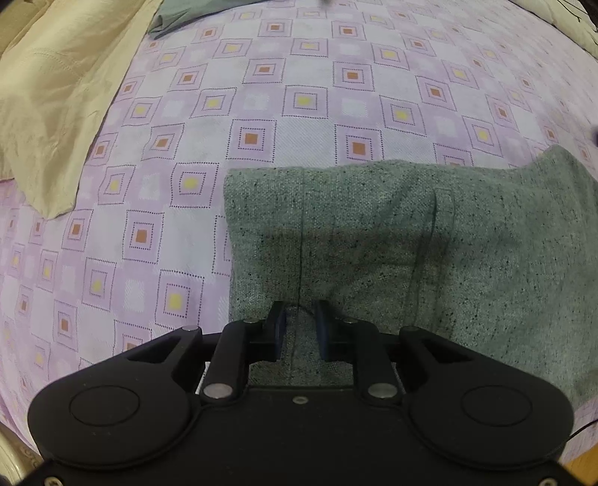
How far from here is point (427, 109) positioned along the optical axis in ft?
0.644

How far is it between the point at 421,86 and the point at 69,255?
33.7cm

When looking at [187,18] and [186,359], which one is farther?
[187,18]

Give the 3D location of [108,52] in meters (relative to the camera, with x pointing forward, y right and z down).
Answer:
(0.238, -0.257, -0.260)

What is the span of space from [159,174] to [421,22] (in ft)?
1.132

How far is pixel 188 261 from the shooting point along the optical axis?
0.557ft

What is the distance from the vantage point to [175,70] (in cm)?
22.2

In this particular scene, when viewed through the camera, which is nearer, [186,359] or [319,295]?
[186,359]

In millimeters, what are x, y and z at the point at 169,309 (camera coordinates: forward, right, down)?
(163, -84, 40)

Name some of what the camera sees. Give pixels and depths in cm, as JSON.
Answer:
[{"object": "grey-green speckled pants", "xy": [429, 254], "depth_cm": 15.6}, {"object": "purple patterned bedsheet", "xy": [299, 104], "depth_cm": 19.9}]

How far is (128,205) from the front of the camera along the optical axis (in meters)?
0.182

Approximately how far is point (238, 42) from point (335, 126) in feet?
0.512

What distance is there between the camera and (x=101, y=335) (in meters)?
0.159

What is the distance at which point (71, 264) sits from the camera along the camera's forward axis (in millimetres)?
173

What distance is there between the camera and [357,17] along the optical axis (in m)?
0.240

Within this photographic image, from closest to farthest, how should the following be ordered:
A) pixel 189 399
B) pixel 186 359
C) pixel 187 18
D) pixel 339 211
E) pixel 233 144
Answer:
pixel 189 399
pixel 186 359
pixel 339 211
pixel 233 144
pixel 187 18

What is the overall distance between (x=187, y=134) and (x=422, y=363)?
0.214 m

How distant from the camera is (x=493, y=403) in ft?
0.160
